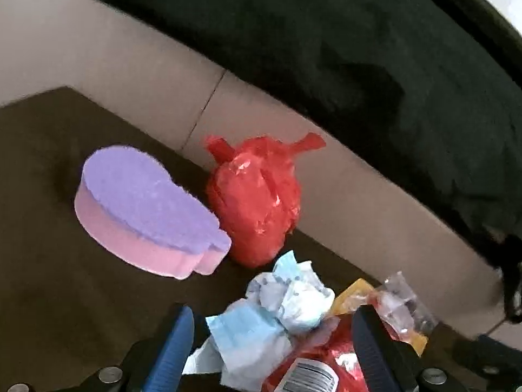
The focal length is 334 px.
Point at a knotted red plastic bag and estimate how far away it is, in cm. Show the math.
Pixel: (256, 197)
Edge pixels: (263, 135), (268, 263)
Apparent size = √((268 − 263)² + (263 − 135)²) = 128 px
Physical size ≈ 9.1 cm
Distance from the camera = focal length × physical size / apparent size = 334 × 9.1 / 128 = 23.7 cm
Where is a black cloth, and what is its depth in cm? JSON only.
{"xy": [298, 18], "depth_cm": 22.7}
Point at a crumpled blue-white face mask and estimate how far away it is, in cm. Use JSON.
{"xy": [270, 321], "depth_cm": 18.5}
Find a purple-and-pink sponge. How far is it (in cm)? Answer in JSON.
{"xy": [145, 213], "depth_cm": 18.8}
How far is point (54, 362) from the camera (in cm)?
12.0
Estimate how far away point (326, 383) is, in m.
0.139
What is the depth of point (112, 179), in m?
0.190
